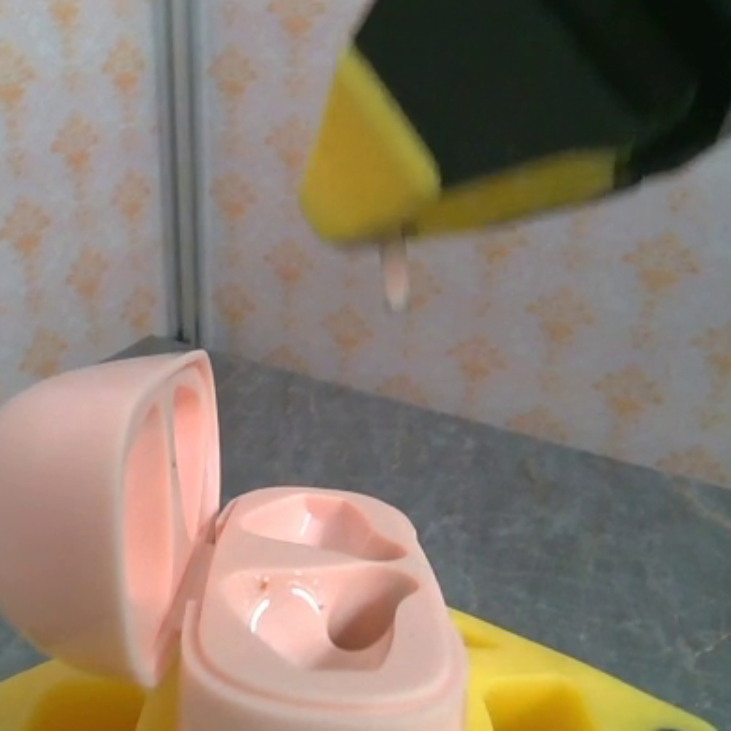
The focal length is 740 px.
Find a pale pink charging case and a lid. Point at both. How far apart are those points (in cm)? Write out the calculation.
Pale pink charging case: at (298, 600), depth ≈ 6.3 cm
Lid: at (90, 475), depth ≈ 5.2 cm
Gap across the image ≈ 1.9 cm
Depth gap = 6.3 − 5.2 = 1.1 cm
Distance = √(gap across the image² + depth gap²) = √(1.9² + 1.1²) = 2.2 cm
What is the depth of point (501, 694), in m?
0.067
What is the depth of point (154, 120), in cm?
76.3
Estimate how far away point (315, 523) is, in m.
0.082
